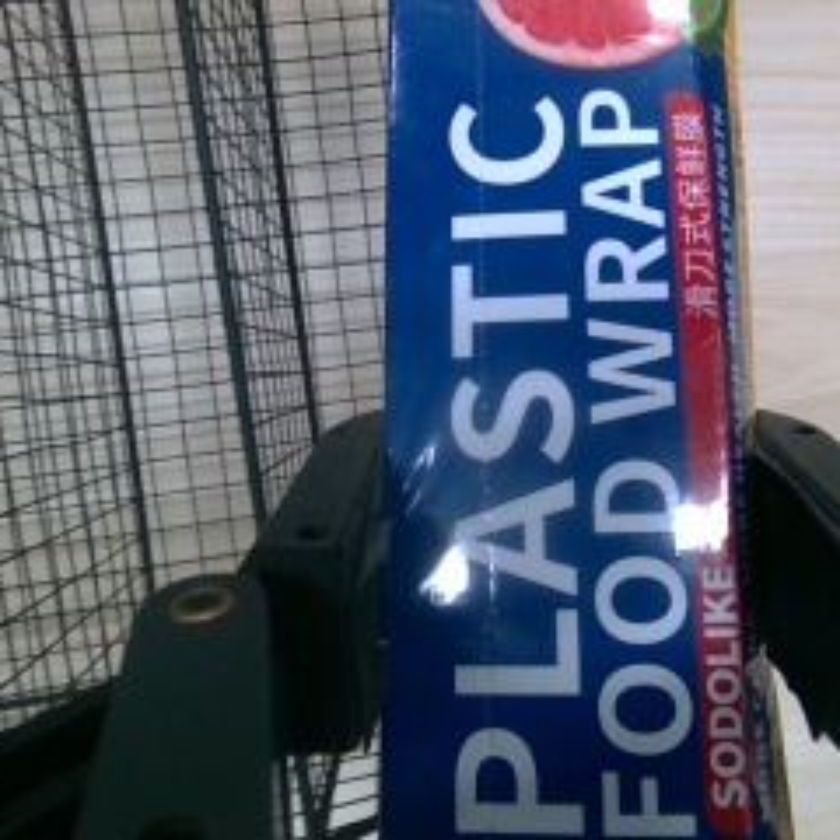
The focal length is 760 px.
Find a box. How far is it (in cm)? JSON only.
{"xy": [579, 712], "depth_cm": 7.7}
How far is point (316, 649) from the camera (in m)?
0.073
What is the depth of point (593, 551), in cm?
7.9
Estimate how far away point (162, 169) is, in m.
0.309
